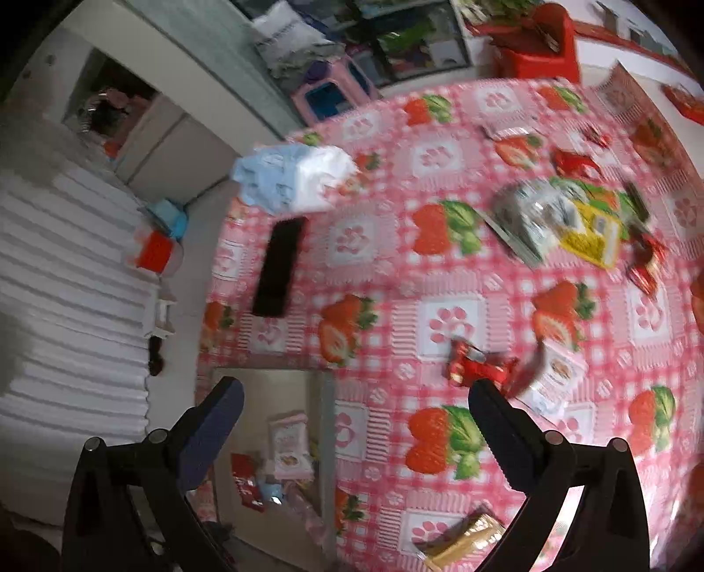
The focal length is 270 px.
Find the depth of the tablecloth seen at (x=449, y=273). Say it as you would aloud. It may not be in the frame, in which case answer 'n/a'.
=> twenty-seven centimetres
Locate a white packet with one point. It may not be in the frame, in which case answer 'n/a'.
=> (x=555, y=379)
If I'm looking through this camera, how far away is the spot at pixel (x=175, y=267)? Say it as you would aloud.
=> one hundred fifty-nine centimetres
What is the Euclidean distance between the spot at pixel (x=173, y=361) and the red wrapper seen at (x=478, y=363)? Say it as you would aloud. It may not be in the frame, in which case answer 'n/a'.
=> one hundred sixty-nine centimetres
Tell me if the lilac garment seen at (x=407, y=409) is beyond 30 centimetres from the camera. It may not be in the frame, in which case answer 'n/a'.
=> n/a
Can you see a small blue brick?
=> no
